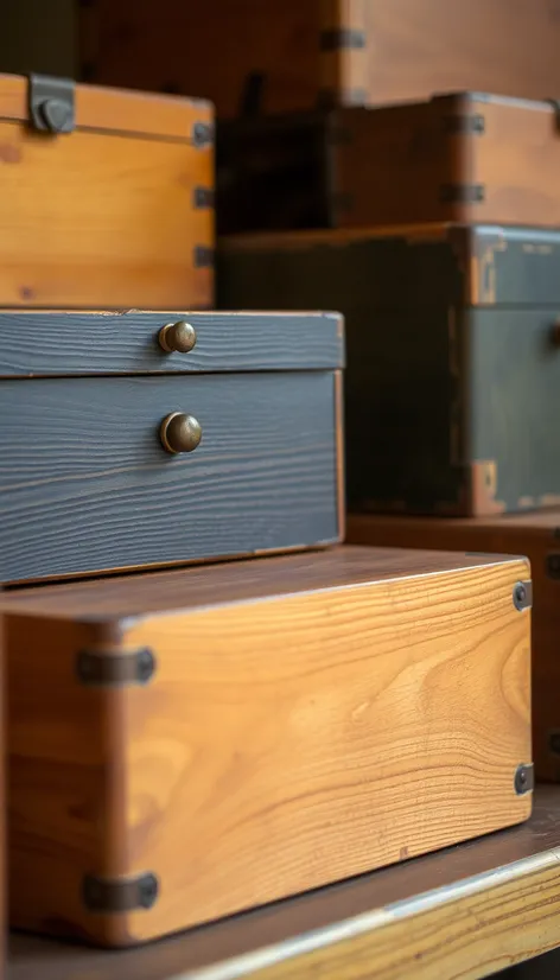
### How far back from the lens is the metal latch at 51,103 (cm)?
~184.6 centimetres

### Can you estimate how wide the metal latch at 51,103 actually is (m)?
~0.033 metres

